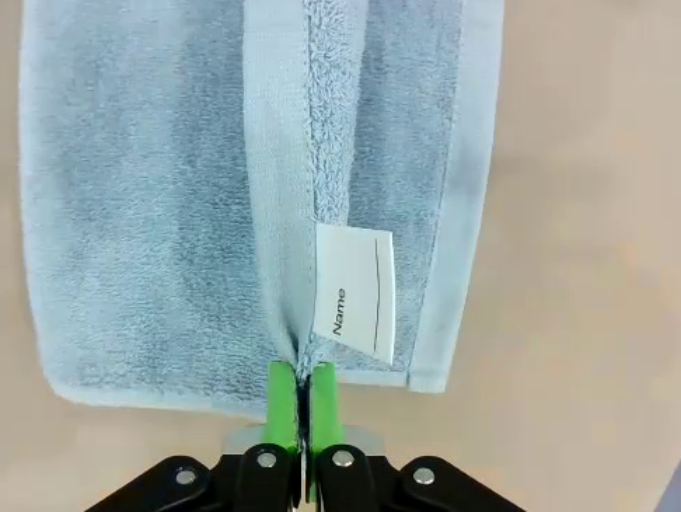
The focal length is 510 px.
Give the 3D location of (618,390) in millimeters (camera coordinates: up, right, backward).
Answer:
(-71, 149, -237)

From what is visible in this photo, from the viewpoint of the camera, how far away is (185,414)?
0.207 meters

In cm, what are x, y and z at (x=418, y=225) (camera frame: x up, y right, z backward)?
(1.2, 3.0, -19.1)

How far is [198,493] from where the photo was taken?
90mm

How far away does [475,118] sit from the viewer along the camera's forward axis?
0.601ft

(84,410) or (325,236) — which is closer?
(325,236)

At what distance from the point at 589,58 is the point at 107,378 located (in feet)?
0.789

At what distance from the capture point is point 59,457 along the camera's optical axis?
0.691 ft

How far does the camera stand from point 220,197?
17.8 centimetres

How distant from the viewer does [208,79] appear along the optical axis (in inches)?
6.54

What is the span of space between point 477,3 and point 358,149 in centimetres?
7.3

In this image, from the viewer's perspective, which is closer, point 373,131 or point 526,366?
point 373,131

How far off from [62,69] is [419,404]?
203mm

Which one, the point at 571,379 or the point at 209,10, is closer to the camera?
the point at 209,10

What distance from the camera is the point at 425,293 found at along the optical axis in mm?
201

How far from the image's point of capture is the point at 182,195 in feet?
0.580

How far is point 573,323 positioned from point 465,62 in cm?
12.7
